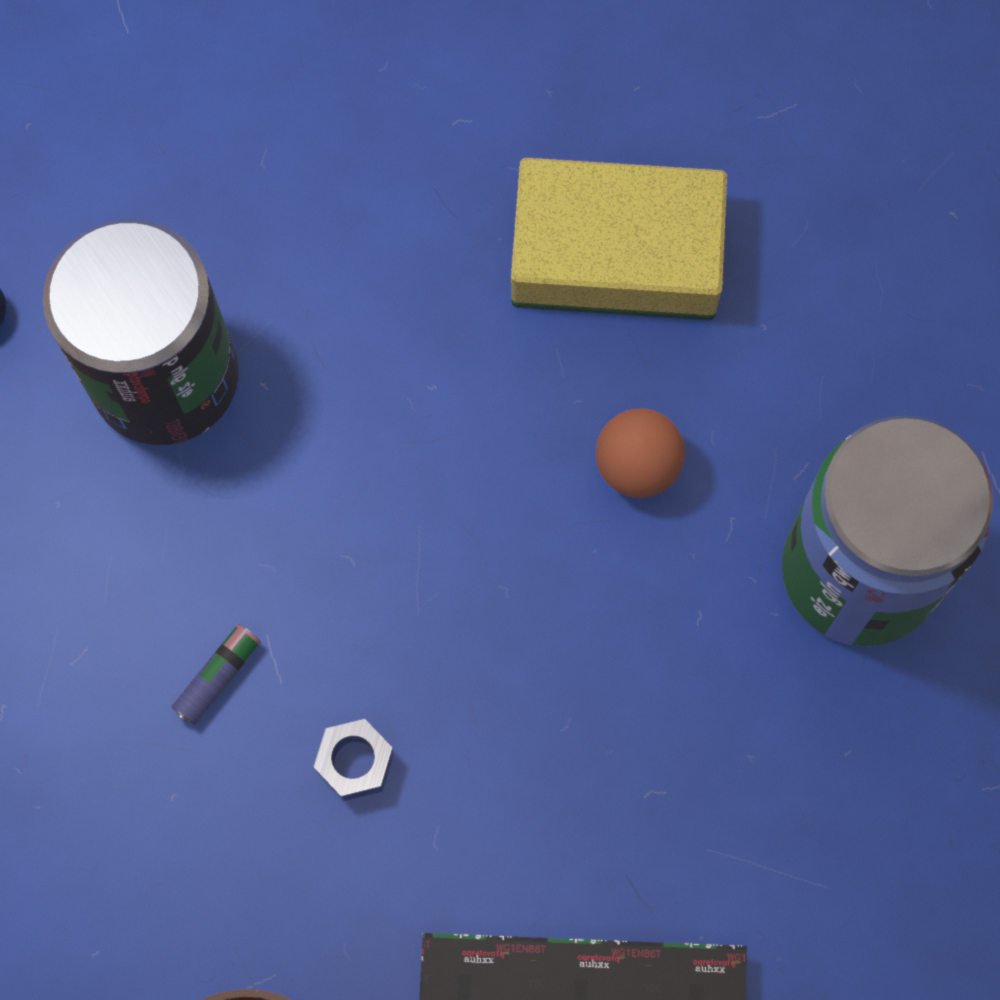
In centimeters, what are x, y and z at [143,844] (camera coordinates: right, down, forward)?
(-16.5, 16.0, 92.7)

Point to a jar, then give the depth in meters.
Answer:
(887,530), 0.836 meters

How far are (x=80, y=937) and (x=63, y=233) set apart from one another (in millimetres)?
352

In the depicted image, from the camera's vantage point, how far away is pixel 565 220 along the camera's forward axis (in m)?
0.978

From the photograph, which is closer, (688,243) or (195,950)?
(195,950)

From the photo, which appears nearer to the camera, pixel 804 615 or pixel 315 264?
pixel 804 615

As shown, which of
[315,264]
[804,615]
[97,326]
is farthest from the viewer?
[315,264]

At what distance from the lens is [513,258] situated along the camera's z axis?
3.195 feet

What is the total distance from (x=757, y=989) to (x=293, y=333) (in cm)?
38.8

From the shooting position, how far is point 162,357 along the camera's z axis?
2.894ft

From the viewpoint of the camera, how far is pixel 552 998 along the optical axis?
2.928ft

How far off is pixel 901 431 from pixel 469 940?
29.7 centimetres

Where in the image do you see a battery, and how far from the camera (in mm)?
[216,674], 935 mm

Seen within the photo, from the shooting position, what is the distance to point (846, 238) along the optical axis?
101.3 centimetres

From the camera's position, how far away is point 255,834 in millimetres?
928

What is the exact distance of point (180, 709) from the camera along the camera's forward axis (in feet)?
3.053

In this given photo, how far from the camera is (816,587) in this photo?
0.899m

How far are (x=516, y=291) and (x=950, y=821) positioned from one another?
0.327 metres

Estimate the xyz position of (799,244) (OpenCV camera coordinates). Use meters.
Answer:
(0.152, -0.129, 1.012)
